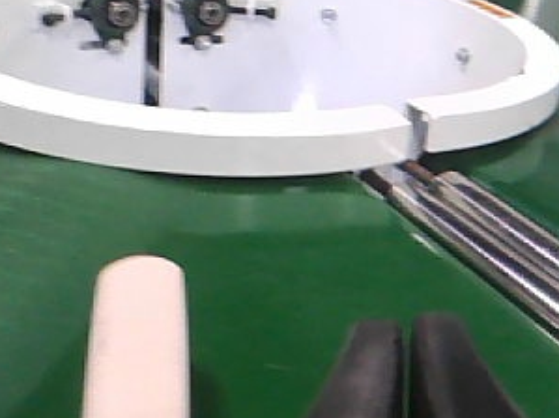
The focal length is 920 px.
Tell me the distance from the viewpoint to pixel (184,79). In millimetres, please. 1164 mm.
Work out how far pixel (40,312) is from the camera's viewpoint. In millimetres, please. 502 mm.
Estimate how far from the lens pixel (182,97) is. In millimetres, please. 1179 mm.
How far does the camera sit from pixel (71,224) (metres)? 0.59 m.
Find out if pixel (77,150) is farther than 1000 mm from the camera No.
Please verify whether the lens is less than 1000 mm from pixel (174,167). Yes.
